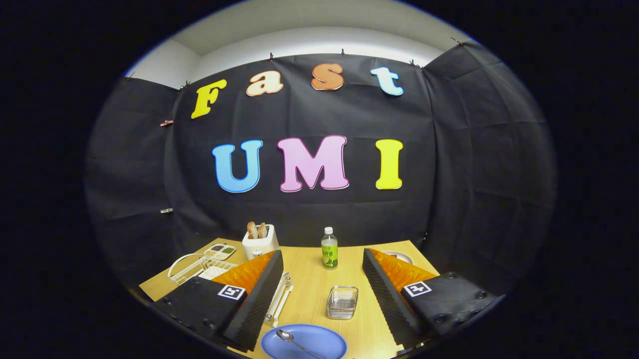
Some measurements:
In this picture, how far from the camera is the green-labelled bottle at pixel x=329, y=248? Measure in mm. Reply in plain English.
Along the camera's viewing axis, the green-labelled bottle at pixel x=329, y=248 is 534 mm out.
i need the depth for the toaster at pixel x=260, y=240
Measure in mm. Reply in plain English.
In camera coordinates, the toaster at pixel x=260, y=240 has a depth of 537 mm.
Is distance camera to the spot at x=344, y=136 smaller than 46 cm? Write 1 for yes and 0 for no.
0
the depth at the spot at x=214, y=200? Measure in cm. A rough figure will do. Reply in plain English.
The spot at x=214, y=200 sits 80 cm from the camera.
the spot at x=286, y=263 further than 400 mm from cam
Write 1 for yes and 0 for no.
1
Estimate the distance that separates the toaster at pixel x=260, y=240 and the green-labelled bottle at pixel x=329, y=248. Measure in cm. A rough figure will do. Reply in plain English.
The real-world distance between the toaster at pixel x=260, y=240 and the green-labelled bottle at pixel x=329, y=248 is approximately 25 cm.
